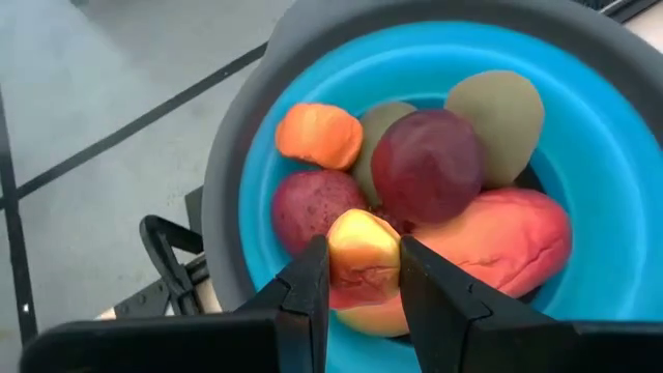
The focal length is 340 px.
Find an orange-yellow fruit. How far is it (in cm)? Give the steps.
Pixel: (363, 237)
Opposite edges: (362, 210), (365, 303)
Size in pixels = sqrt((365 - 362)^2 + (303 - 210)^2) = 93 px
Real size ≈ 2.8 cm
Depth = focal length * real size / size in pixels = 340 * 2.8 / 93 = 10.2 cm
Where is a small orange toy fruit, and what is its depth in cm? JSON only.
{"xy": [318, 131], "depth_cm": 15.3}
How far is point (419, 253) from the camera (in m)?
0.091
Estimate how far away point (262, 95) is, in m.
0.164
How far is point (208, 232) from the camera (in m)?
0.139
